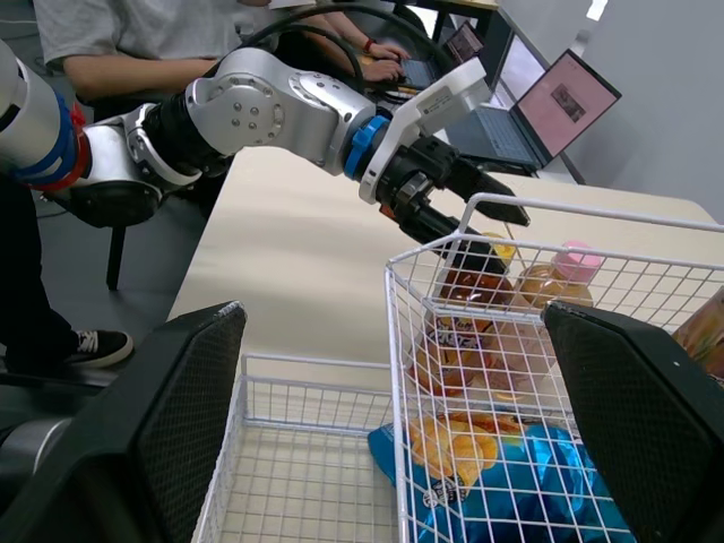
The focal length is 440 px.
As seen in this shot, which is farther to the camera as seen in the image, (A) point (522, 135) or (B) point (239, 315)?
(A) point (522, 135)

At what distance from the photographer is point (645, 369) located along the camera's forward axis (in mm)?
68

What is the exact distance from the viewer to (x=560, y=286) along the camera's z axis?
1.044 ft

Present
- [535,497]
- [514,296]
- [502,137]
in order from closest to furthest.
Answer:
[535,497]
[514,296]
[502,137]

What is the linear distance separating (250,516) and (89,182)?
272mm

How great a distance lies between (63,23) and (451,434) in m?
1.065

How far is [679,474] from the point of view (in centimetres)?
6.2

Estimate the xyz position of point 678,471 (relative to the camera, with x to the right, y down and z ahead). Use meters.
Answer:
(0.044, 0.028, 0.062)

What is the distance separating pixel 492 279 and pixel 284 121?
0.617ft

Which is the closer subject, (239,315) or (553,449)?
(239,315)

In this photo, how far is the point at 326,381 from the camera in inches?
14.93

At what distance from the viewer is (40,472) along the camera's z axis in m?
0.054

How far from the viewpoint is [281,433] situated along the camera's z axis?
34.0 cm

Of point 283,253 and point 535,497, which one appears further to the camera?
point 283,253

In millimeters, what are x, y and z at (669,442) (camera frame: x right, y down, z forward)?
(43, 24, 63)

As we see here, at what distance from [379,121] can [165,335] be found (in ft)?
0.917

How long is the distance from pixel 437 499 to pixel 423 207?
0.604 ft

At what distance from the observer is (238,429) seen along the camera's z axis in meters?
0.319

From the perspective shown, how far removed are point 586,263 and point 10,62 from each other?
1.274ft

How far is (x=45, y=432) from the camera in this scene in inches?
15.00

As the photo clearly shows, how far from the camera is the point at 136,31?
0.950m

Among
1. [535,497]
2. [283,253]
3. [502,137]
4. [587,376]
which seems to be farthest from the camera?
[502,137]

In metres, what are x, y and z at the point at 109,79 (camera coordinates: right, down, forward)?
(-0.545, -0.413, 0.923)
